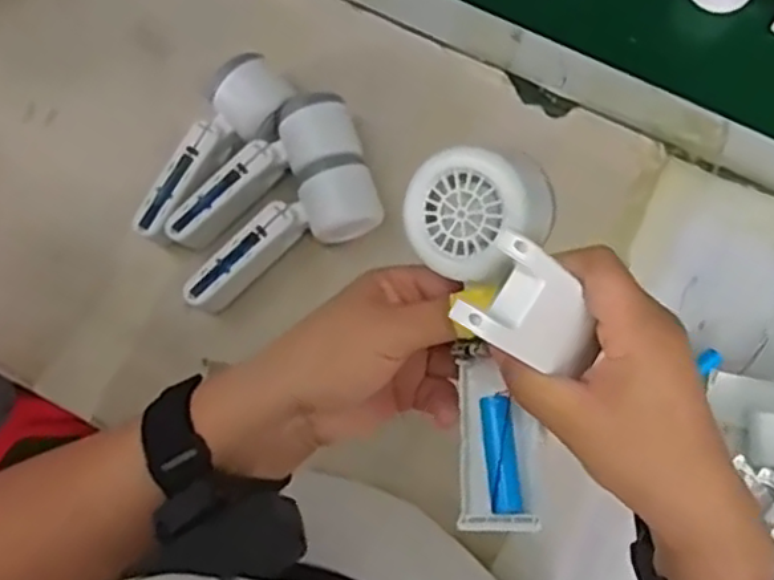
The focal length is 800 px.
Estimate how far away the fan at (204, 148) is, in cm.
64.9
